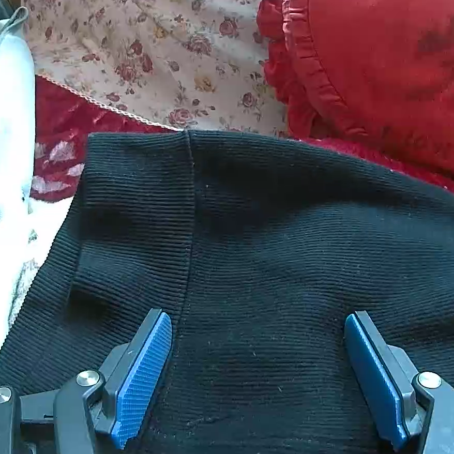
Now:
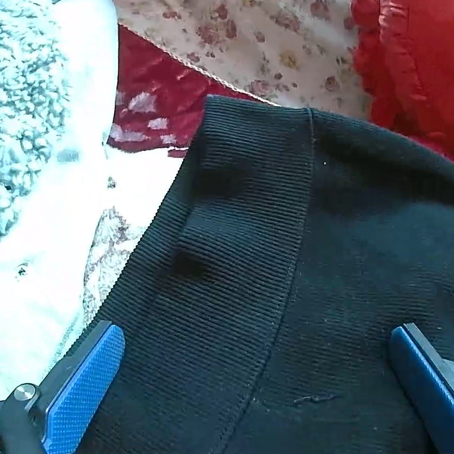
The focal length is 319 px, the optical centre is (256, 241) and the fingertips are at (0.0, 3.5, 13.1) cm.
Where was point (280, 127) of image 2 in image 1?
[158, 156]
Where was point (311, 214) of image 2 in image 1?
[197, 238]
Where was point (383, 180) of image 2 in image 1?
[270, 189]
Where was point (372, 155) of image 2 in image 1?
[255, 167]
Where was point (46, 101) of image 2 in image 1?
out of view
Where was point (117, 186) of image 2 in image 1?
[37, 238]
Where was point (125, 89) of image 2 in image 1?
[45, 140]
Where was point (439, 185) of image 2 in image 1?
[336, 183]
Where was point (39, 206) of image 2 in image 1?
out of view
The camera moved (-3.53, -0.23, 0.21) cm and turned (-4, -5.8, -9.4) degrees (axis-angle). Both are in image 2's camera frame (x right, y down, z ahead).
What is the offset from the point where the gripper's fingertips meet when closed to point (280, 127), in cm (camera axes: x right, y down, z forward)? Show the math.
Match in image 1: (158, 156)
Lens distortion: too large to triangulate
Depth by eye ≈ 13.9 cm
Right of the camera ≈ 1.1 cm
Down from the camera ≈ -5.2 cm
From the fingertips = (right, down, depth) − fingertips = (1.1, -5.2, 13.9) − (0.0, 3.5, 13.1) = (1.1, -8.7, 0.8) cm
Would closing now pinch that exact spot? no
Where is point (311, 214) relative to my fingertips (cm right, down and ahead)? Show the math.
Match in image 1: (197, 238)
Lens distortion: small
Corrected for the turn = (197, 238) rotated by (4, 5.8, 9.4) degrees = (233, 209)
Shift in x = 233 − 311 = -78 px
Pixels from centre = 233 − 256 = -23 px
Depth = (focal length × move right − pixels from centre × move ahead) ÷ shift = (319 × (-3.53) − (-23) × 0.21) ÷ (-78) = (-1126.07 − (-4.83)) ÷ (-78) = -1121.24 ÷ (-78) = 14.4 cm
Right of the camera = (x − centre x) × depth ÷ focal length = (311 − 256) × 14.4 ÷ 319 = 2.5 cm
Down from the camera = (y − centre y) × depth ÷ focal length = (214 − 241) × 14.4 ÷ 319 = -1.2 cm
From the fingertips = (right, down, depth) − fingertips = (2.5, -1.2, 14.4) − (0.0, 3.5, 13.1) = (2.5, -4.7, 1.3) cm
Would closing now pinch that exact spot? no
